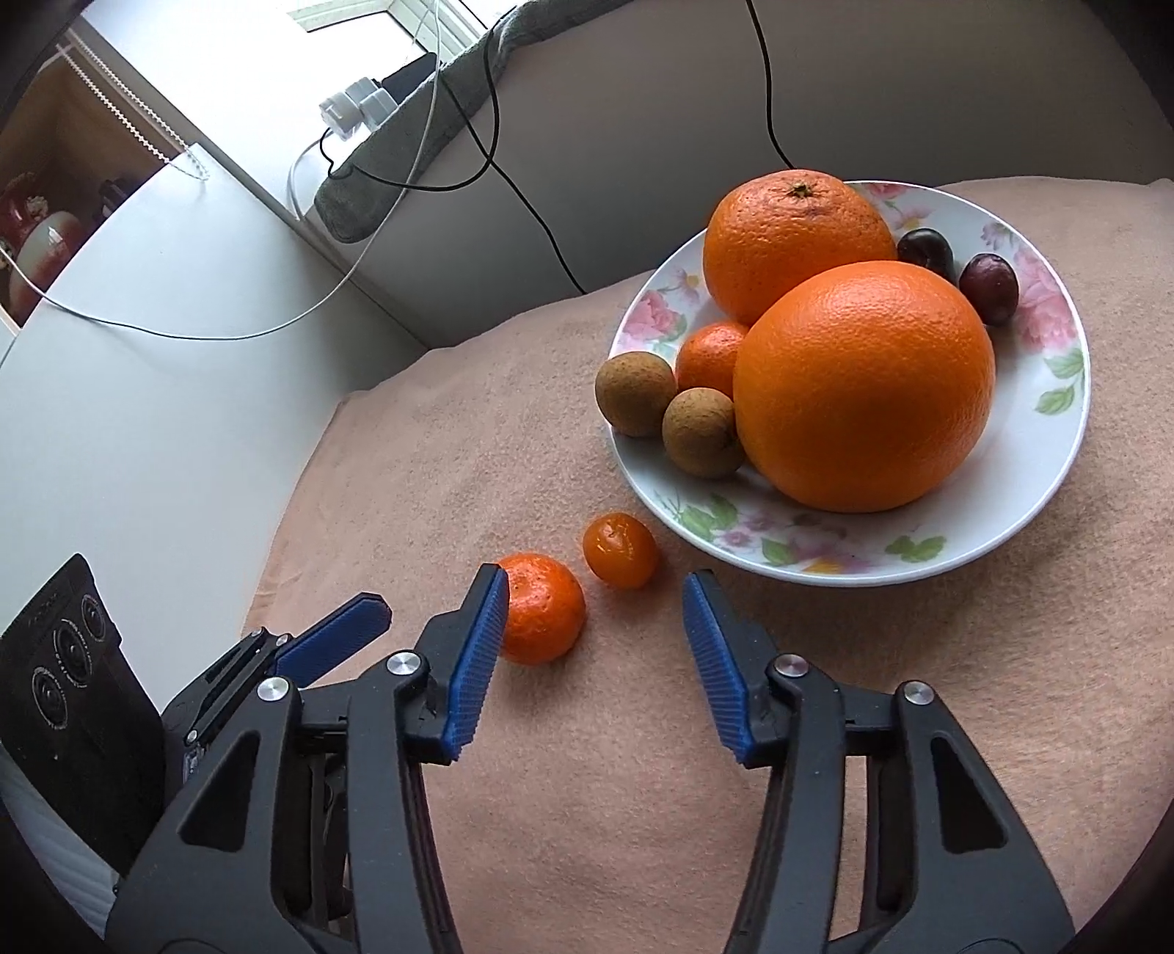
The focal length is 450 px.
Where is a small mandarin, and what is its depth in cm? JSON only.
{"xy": [621, 551], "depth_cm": 14.5}
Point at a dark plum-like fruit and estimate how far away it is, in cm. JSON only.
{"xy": [923, 246], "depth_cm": 11.2}
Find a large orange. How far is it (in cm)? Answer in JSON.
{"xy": [866, 379], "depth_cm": 7.9}
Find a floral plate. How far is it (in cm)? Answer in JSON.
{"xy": [739, 518], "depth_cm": 11.9}
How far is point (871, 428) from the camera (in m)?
0.082
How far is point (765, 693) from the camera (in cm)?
6.9
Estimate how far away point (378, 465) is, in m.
0.320
